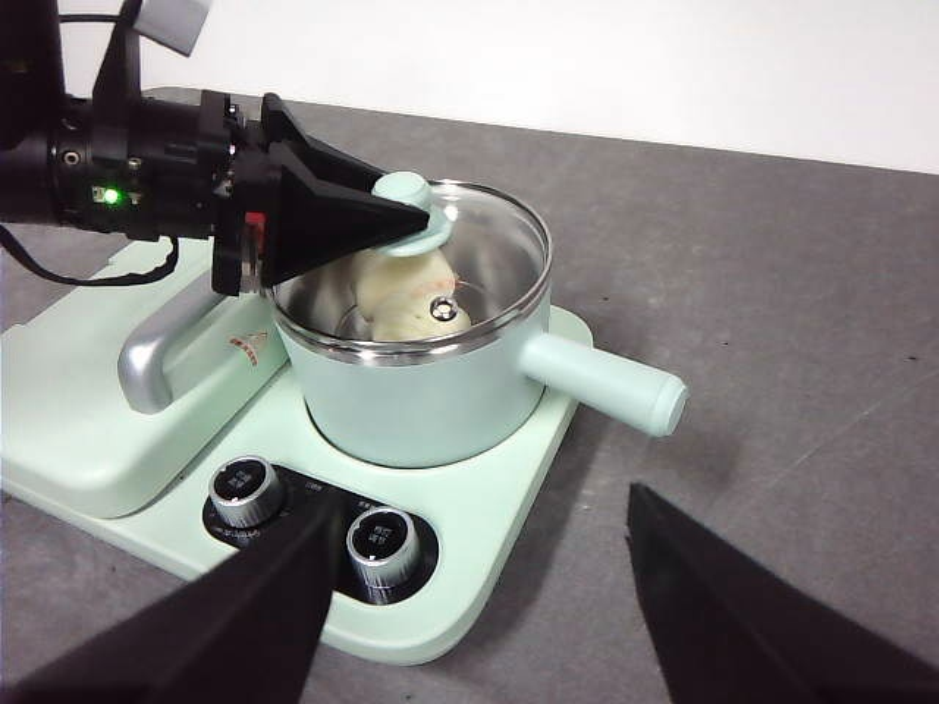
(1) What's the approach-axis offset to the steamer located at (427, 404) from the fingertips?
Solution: roughly 0.197 meters
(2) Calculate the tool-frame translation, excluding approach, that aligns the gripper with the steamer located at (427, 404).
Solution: left by 0.028 meters, then down by 0.074 meters
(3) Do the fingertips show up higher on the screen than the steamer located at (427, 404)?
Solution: no
